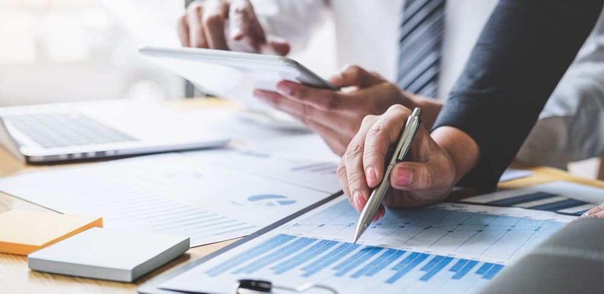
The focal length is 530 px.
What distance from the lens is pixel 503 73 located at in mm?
692

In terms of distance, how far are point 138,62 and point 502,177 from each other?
3.37 metres

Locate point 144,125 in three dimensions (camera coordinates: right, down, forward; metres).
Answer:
(-0.30, -0.04, 1.00)

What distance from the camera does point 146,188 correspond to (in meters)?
0.65

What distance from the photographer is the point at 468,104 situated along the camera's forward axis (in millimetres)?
684

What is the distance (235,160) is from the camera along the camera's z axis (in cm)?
81

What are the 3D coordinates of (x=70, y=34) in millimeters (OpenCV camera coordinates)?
(-1604, -778, 3693)

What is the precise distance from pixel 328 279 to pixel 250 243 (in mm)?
102

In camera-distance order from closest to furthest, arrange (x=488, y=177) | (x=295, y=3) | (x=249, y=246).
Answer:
(x=249, y=246), (x=488, y=177), (x=295, y=3)

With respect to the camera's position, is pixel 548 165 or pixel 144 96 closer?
pixel 548 165

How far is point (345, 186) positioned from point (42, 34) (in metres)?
3.62

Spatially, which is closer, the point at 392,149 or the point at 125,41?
the point at 392,149

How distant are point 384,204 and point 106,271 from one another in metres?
0.31

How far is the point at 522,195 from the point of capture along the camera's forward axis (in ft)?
2.11

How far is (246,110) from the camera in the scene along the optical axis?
4.10 feet

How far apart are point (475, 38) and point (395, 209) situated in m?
0.78

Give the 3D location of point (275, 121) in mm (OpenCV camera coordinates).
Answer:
(-58, -56, 1146)

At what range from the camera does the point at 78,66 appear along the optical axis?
12.3ft

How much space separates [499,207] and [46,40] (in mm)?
3699

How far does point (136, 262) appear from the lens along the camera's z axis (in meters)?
0.39

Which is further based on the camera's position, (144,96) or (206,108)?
(144,96)

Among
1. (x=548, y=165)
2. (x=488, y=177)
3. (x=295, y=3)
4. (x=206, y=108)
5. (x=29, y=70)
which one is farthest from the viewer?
(x=29, y=70)

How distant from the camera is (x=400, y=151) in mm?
515
